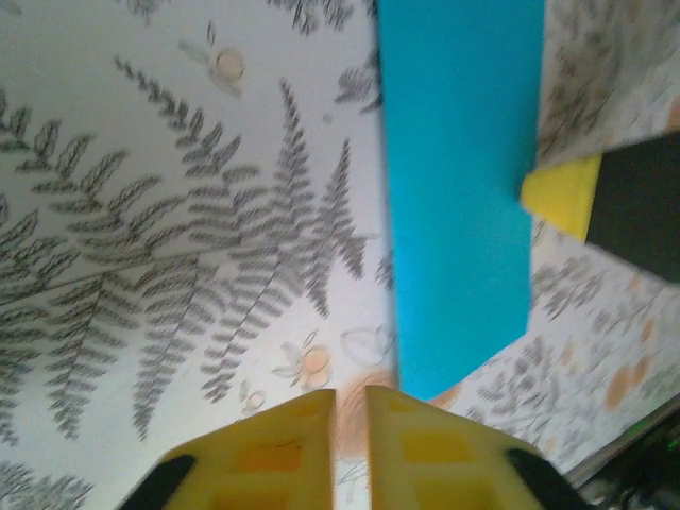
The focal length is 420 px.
- Is pixel (472,22) more remote from the camera than pixel (520,237)?
- no
- Is pixel (356,135) more remote from the camera than pixel (540,75)?
- no
- Is pixel (385,151) more remote from the camera than pixel (420,353)?
- no
- How far into the scene is pixel (303,126), counting from the camera, in cm? Roughly is fine. Answer in a sentence.
- Pixel (303,126) sits about 13 cm away.
